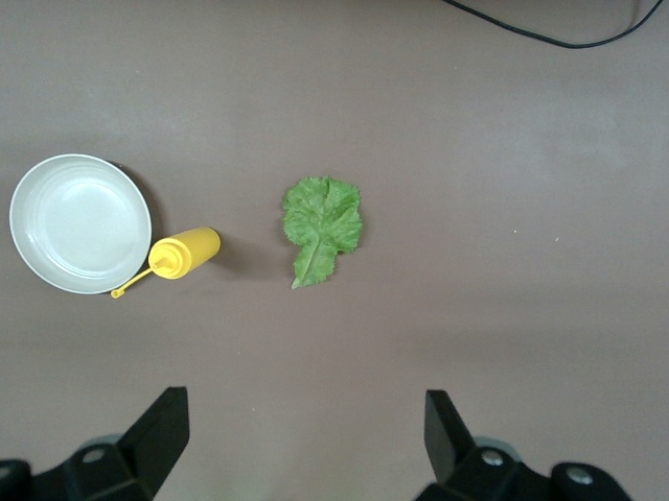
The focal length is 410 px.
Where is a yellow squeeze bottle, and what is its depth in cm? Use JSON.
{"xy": [180, 253], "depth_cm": 44.9}
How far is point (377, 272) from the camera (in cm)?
60.4
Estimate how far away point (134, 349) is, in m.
0.621
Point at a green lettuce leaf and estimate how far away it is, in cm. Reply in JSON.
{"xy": [321, 218], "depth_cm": 57.0}
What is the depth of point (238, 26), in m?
0.546
